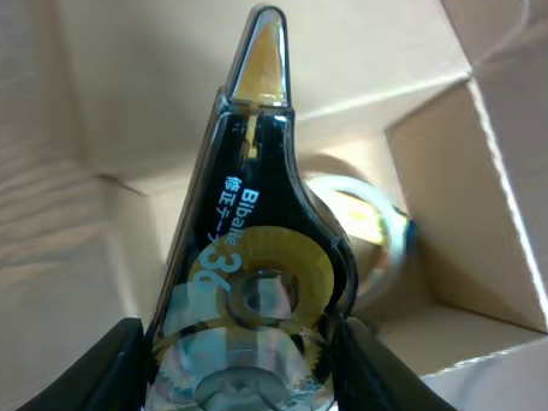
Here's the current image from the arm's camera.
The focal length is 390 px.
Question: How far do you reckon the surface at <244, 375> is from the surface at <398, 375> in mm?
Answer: 30 mm

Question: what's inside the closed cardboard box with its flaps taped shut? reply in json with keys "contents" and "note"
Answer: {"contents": "a pale ring-shaped item", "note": "the box isn't closed, it's open"}

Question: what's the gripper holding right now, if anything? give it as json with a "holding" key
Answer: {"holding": "correction tape dispenser"}

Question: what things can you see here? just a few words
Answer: a correction tape dispenser, an open cardboard box, a pale ring-shaped item, black gripper fingers

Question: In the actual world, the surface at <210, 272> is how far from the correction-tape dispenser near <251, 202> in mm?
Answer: 16 mm

